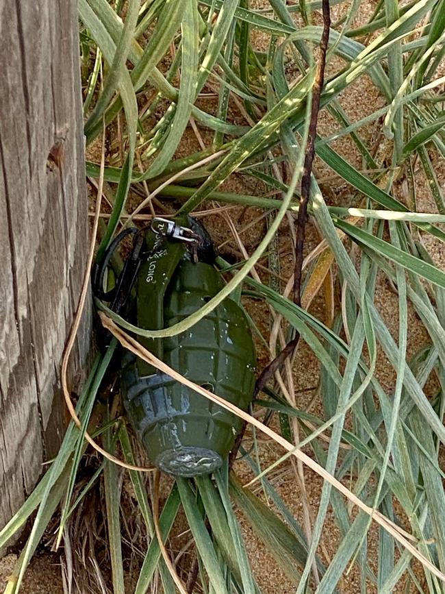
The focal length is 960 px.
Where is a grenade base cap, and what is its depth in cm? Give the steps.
Position in the image: (189, 461)
Edge pixels: (154, 462), (222, 460)
Size in the image = √((222 − 154)² + (462 − 460)²) = 68 px
Physical size ≈ 2.8 cm
Depth = focal length × physical size / size in the image = 960 × 2.8 / 68 = 39.5 cm
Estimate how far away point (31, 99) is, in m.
0.294
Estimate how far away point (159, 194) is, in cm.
47.3
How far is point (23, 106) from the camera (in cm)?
29.2
